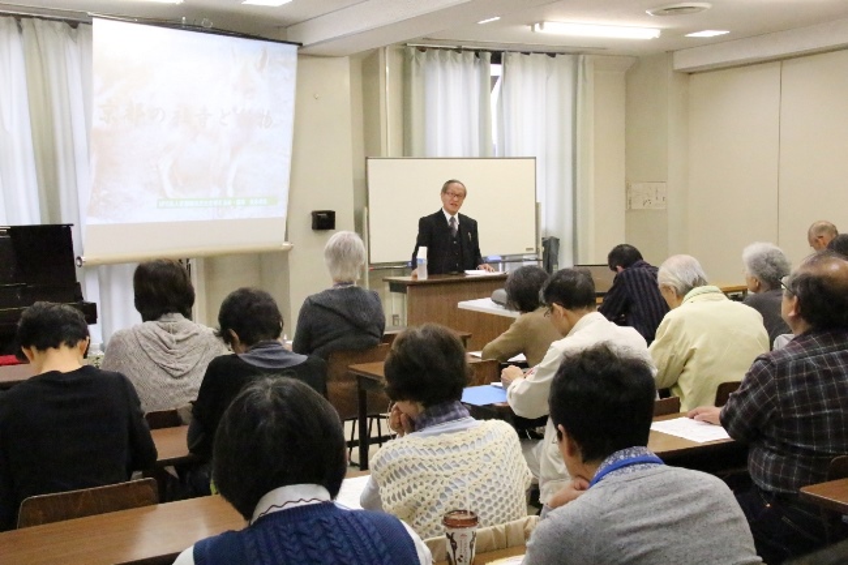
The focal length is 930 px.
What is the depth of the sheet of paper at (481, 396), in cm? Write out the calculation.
Opposite edges: (461, 398), (506, 393)
Real size ≈ 18.9 cm
Size in the image = sqrt((506 - 461)^2 + (398 - 393)^2) = 45 px
Depth = focal length * real size / size in the image = 930 * 18.9 / 45 = 390.6 cm
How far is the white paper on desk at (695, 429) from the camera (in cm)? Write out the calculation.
Opposite edges: (655, 421), (730, 440)
Real size ≈ 27.7 cm
Size in the image = sqrt((730 - 655)^2 + (440 - 421)^2) = 77 px
Depth = focal length * real size / size in the image = 930 * 27.7 / 77 = 334.6 cm
